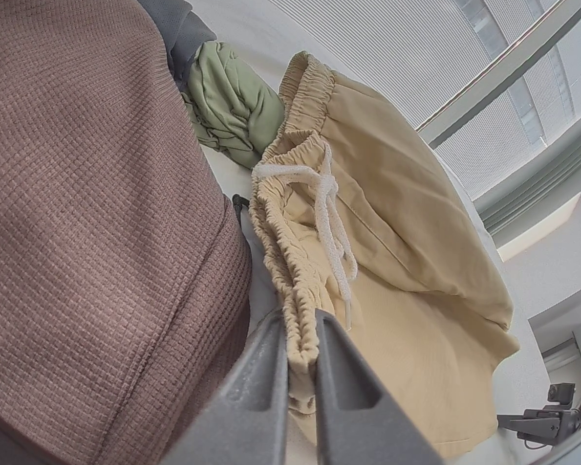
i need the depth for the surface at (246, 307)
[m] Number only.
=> 0.119
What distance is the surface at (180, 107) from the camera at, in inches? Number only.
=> 4.8
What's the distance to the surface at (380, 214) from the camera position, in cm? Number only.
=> 19.6
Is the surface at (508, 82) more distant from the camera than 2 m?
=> Nope
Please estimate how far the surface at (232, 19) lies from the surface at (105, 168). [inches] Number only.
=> 16.7
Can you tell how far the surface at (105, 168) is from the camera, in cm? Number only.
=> 8.0
